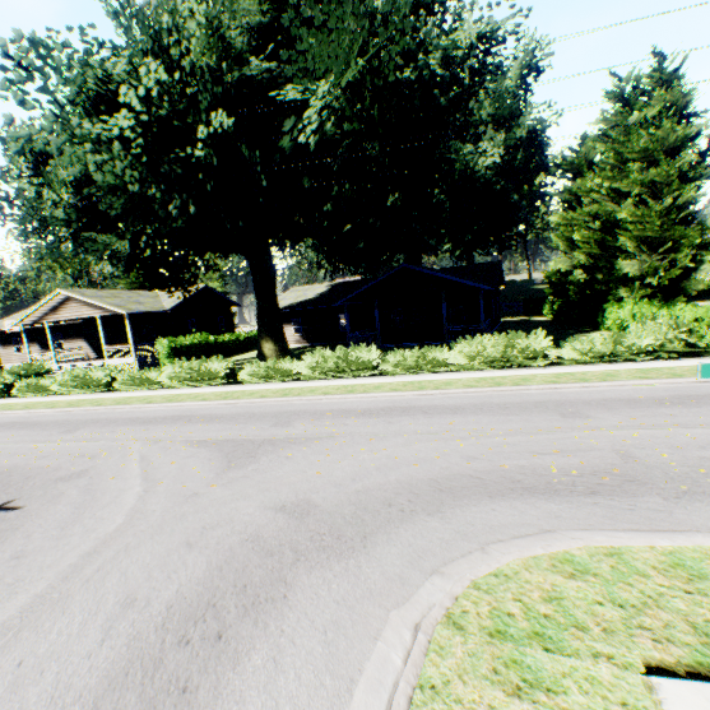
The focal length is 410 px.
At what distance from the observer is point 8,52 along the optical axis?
1474cm

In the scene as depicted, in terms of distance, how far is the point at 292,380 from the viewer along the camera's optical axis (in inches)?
764

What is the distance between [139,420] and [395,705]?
1424 centimetres

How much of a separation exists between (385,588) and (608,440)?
632 centimetres

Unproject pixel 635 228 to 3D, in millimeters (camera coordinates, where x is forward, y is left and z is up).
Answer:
(24533, -16511, 7325)

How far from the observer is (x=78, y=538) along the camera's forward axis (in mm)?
6515

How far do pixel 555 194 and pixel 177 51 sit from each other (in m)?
34.6

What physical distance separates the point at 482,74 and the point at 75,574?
938 inches

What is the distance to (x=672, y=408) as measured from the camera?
10.1m

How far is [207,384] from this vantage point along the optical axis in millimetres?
20114

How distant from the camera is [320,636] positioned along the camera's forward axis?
13.2 ft

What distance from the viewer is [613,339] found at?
16.1 meters

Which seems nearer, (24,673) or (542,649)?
(542,649)

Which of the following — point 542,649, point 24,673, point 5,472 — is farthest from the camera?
point 5,472

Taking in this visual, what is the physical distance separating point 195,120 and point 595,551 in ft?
55.7

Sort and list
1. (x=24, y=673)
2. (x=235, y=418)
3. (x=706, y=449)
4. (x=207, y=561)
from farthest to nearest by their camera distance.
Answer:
(x=235, y=418) → (x=706, y=449) → (x=207, y=561) → (x=24, y=673)

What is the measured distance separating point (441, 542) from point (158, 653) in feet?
11.6

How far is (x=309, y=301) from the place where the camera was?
38.4 meters

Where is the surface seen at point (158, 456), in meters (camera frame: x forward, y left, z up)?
(10.28, 5.02, -2.65)

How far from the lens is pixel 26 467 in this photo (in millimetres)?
10533

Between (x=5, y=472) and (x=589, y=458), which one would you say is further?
(x=5, y=472)

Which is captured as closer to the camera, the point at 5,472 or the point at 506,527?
the point at 506,527

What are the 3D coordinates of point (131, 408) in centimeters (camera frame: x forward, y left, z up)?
(1715, 947, -234)
